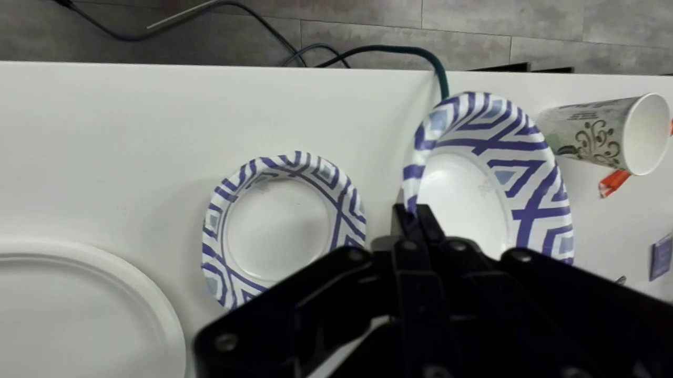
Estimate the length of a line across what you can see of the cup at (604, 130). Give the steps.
Actual size ≈ 7.4 cm
Edge pixels: (600, 101), (610, 167)
Apparent size = √((610 - 600)² + (167 - 101)²) = 67 px
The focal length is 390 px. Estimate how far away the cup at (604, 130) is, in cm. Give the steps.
Distance = focal length · actual size / apparent size = 390 · 7.4 / 67 = 43.1 cm
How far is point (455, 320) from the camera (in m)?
0.095
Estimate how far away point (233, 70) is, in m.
0.318
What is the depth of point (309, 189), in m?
0.364
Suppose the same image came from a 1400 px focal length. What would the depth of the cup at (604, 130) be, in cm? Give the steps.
Distance = focal length · actual size / apparent size = 1400 · 7.4 / 67 = 154.6 cm
